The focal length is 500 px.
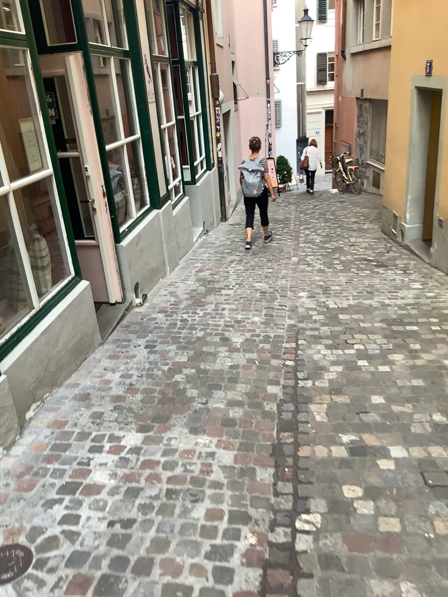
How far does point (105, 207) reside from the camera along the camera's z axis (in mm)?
4293

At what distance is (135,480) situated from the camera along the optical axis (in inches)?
87.4

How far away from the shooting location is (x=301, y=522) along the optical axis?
1973 millimetres

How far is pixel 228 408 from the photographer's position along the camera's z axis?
2.84 metres

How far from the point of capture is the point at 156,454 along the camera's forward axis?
7.90ft

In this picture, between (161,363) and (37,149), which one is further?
(161,363)

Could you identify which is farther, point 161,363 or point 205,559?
point 161,363

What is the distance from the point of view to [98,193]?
4.18m

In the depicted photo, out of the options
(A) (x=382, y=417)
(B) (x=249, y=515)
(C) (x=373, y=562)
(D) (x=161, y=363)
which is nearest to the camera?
(C) (x=373, y=562)

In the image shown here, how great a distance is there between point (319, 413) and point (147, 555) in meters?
1.28

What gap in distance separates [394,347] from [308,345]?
0.61m

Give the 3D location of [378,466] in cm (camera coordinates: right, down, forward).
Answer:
(71, 80, 228)

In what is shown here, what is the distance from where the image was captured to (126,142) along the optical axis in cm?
472

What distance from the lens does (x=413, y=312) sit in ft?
14.0

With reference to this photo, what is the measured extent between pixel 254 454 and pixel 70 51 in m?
3.06

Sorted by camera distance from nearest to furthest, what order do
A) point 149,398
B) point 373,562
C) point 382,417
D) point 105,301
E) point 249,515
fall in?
point 373,562, point 249,515, point 382,417, point 149,398, point 105,301

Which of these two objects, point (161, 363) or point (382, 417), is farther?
point (161, 363)

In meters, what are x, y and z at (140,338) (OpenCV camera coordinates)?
(-0.64, 0.36, 3.84)

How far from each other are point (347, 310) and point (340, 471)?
89.1 inches

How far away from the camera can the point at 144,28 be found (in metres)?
4.91

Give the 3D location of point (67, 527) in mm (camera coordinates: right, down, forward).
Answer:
(-609, 923, 1945)

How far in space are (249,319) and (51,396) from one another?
5.91 ft

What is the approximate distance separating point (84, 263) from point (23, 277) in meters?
1.32
